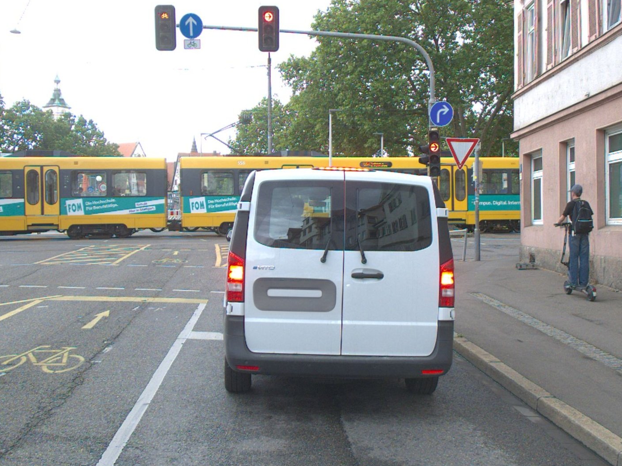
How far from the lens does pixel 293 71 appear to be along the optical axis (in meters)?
45.9

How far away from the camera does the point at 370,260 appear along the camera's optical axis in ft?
17.9

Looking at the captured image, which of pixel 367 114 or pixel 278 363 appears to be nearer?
pixel 278 363

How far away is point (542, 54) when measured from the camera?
57.0 ft

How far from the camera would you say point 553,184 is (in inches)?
663

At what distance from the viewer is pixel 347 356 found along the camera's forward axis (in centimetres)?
543

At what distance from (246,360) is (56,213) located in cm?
2738

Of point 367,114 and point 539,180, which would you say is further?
point 367,114

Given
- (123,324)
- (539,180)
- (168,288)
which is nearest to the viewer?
(123,324)

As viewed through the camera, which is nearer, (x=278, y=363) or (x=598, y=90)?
(x=278, y=363)

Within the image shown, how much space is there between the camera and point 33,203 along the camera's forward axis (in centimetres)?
3043

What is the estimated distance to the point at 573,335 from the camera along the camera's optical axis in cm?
900

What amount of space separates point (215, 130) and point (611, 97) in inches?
887

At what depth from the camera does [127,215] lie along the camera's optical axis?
1231 inches

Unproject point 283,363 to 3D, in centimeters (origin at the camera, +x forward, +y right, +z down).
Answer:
(542, -21, 94)

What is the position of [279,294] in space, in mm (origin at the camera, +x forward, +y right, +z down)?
(5421, -242, 441)

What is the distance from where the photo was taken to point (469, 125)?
5143 centimetres

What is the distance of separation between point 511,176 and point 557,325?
27705 mm

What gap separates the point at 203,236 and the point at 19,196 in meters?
8.49

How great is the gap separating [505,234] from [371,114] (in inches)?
509

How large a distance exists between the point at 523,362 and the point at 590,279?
18.5 ft

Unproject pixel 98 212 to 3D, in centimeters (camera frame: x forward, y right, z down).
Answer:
(3100, -923, -85)

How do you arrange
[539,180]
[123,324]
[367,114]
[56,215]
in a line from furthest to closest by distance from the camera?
[367,114], [56,215], [539,180], [123,324]
